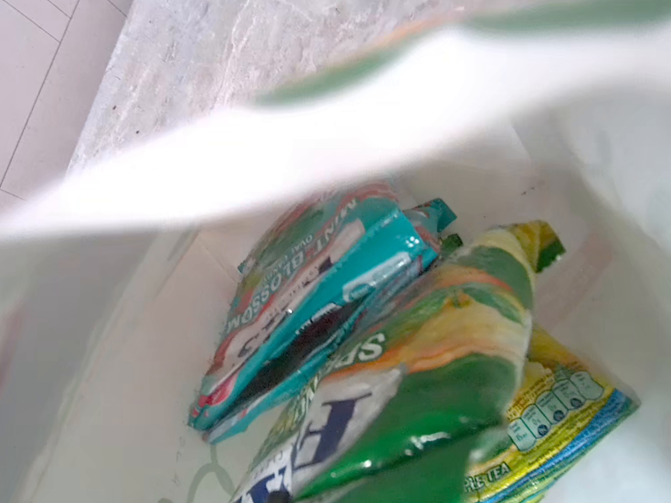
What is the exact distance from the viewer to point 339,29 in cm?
41.6

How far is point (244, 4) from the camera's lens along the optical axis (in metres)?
0.50

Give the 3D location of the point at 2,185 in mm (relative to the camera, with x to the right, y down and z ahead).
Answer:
(-449, -83, 562)

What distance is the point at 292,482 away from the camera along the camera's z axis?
8.8 cm

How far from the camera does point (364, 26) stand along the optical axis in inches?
15.86

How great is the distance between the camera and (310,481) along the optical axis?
0.09 m

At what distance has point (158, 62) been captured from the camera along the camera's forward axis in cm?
54.3

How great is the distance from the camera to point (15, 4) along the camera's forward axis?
549 millimetres

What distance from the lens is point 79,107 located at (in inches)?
24.91

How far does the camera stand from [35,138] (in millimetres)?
588
